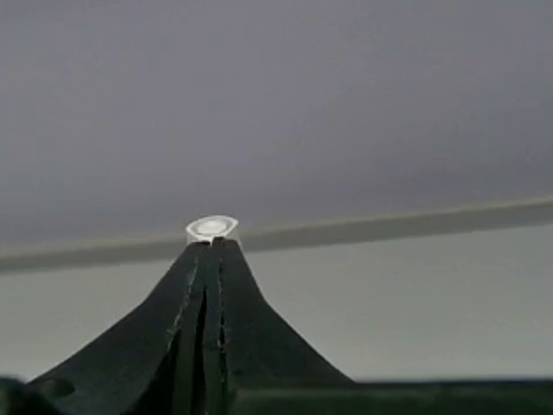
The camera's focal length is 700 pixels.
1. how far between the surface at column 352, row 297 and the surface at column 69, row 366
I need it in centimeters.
42.8 cm.
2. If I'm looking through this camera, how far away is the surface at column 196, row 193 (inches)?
24.3 in.
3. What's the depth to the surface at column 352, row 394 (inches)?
1.4 in.
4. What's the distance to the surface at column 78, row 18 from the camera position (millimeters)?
518 mm.
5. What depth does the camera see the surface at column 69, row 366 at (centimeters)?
8.5 cm.
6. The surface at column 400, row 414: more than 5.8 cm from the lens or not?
No.
